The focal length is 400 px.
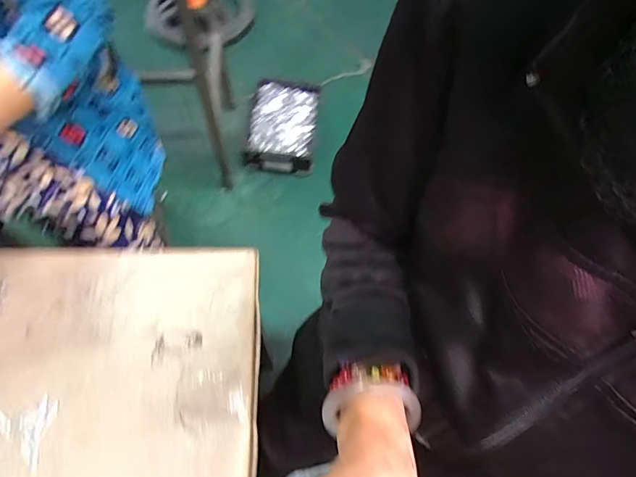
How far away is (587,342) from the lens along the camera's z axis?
0.690ft

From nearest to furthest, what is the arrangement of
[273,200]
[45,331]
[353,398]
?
[353,398] → [45,331] → [273,200]

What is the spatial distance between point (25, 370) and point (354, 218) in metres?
0.364

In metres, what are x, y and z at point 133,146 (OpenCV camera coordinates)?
(-0.307, -0.154, 0.673)

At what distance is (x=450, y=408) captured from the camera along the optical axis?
0.951ft

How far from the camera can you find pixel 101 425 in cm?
38.9

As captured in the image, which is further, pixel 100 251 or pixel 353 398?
pixel 100 251

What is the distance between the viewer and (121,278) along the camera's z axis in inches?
17.68

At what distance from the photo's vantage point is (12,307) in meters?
0.432

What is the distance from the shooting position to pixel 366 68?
169.9 centimetres

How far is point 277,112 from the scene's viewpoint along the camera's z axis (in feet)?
4.759

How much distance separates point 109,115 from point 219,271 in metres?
0.333

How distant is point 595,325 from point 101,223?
669mm

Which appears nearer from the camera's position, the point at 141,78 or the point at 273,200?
the point at 141,78

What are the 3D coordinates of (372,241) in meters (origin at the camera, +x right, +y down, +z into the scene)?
(0.043, 0.002, 0.320)

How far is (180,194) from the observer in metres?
1.430

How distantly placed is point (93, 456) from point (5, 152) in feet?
1.302

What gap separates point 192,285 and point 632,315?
39.8 cm

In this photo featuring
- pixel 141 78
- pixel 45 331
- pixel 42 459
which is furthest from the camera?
pixel 141 78

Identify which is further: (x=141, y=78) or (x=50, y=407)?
(x=141, y=78)

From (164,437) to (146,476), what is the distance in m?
0.034

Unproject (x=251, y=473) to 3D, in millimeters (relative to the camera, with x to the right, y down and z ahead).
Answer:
(-63, 224, 386)

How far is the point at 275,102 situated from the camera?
57.49 inches
